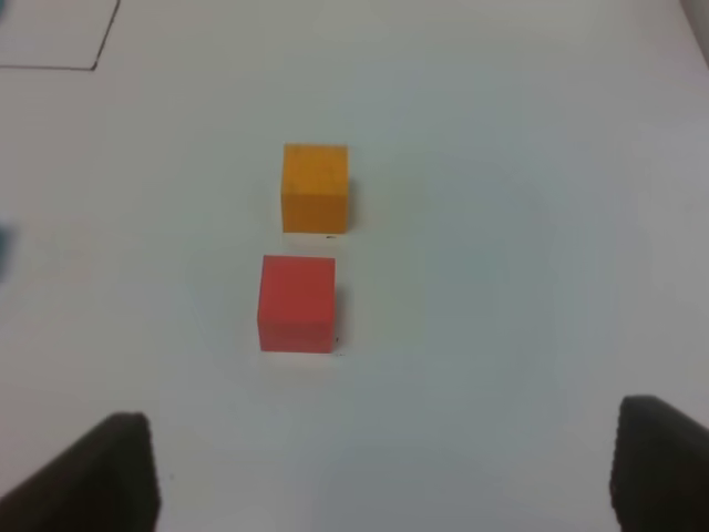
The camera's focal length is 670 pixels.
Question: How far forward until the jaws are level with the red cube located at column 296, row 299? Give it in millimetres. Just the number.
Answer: 229

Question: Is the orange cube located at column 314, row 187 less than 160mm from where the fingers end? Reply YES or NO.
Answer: NO

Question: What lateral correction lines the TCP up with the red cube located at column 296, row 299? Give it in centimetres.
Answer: left: 2.8

